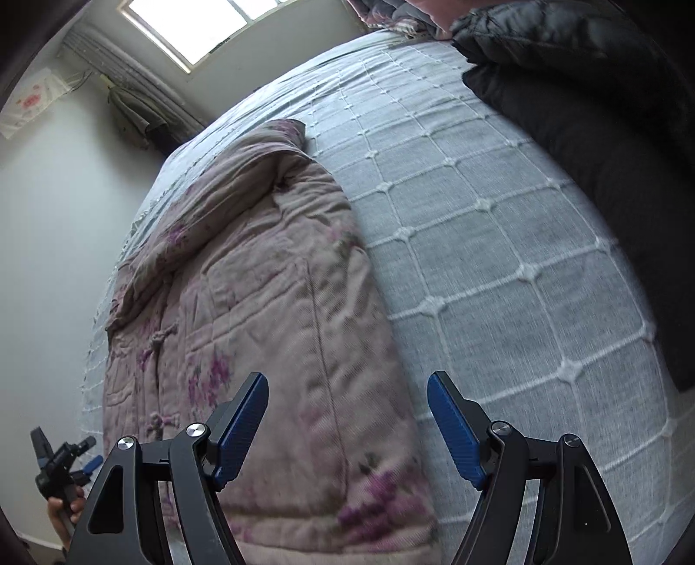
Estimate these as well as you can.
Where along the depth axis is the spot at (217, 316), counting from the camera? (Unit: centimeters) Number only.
24.3

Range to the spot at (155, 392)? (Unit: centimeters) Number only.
26.0

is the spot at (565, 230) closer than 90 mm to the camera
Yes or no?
no

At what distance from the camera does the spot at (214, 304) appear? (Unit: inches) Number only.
9.9

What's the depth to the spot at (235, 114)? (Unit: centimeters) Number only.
89.6

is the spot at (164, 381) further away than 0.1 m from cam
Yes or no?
yes

